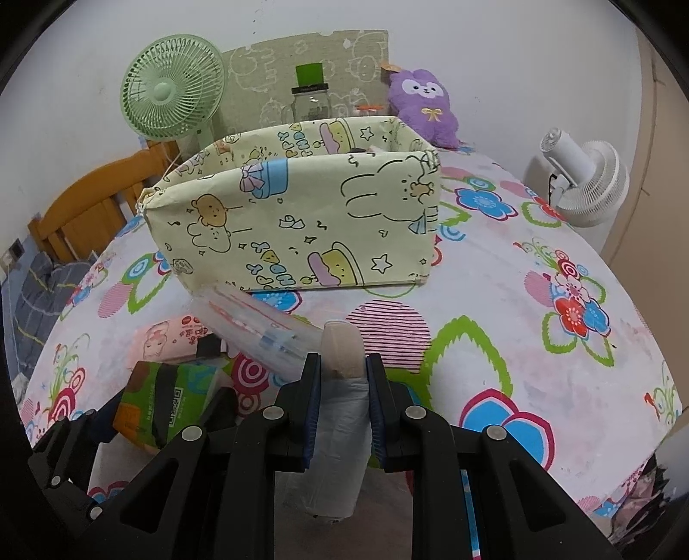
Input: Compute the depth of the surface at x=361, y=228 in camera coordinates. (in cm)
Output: The surface at x=361, y=228 sits about 15.1 cm away.
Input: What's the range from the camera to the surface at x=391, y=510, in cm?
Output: It's roughly 9.1 cm from the lens.
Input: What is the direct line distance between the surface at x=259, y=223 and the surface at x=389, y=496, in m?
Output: Straight line: 0.162 m.
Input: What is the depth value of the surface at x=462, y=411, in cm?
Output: It's roughly 12.2 cm from the lens.
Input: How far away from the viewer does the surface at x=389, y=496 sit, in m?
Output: Depth: 0.096 m.
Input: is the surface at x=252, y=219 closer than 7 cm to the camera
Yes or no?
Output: no
